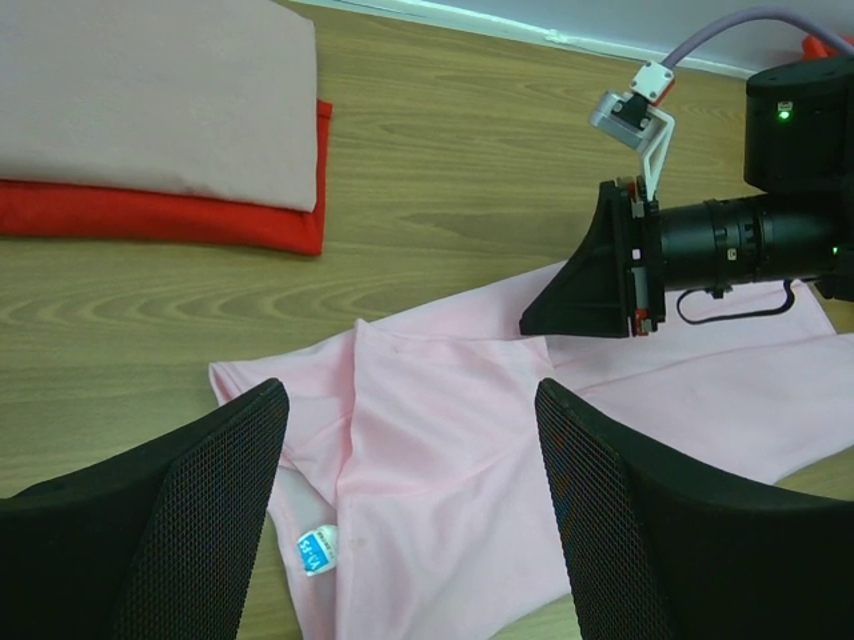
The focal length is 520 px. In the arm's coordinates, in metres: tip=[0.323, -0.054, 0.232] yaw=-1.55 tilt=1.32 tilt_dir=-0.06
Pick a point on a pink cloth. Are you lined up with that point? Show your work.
Pink cloth: at (410, 452)
Spot straight below the gripper: (326, 487)
Offset right in the picture ≈ 0.052 m
Offset up in the picture ≈ 0.023 m
Picture right, in the arm's axes = (cos(yaw), sin(yaw)) = (cos(-1.55), sin(-1.55)) = (0.021, -1.000)
Picture up, in the arm's axes = (-sin(yaw), cos(yaw)) = (1.000, 0.021)
Move = offset right × picture right + offset up × picture up = 0.052 × (0.021, -1.000) + 0.023 × (1.000, 0.021) = (0.024, -0.052) m
Target = tip + move = (0.323, -0.054) + (0.024, -0.052) = (0.347, -0.106) m
Distance to move = √(0.024² + (-0.052)²) = 0.057 m
Lined up (within 0.02 m)? 0.057 ≥ 0.02, so no
